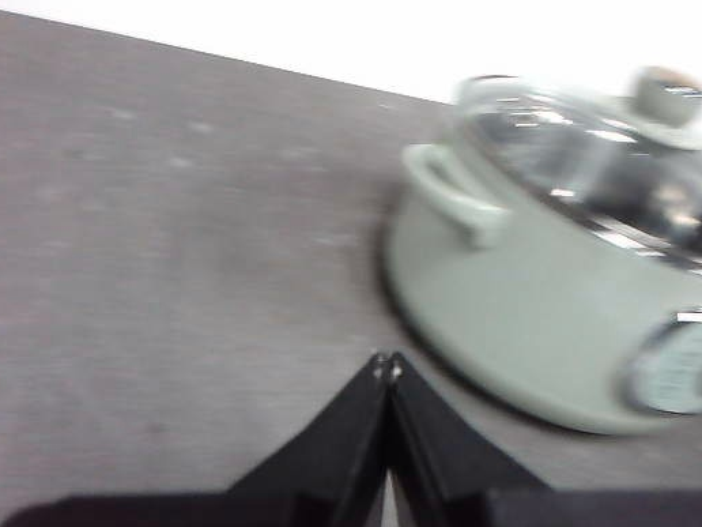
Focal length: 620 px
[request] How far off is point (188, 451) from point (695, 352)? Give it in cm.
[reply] 25.3 cm
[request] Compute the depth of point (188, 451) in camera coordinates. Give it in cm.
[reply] 29.7 cm
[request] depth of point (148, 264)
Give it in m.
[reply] 0.395 m
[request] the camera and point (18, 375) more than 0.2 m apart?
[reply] yes
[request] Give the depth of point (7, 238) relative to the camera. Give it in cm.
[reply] 37.9 cm
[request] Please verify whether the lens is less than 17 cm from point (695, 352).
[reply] no
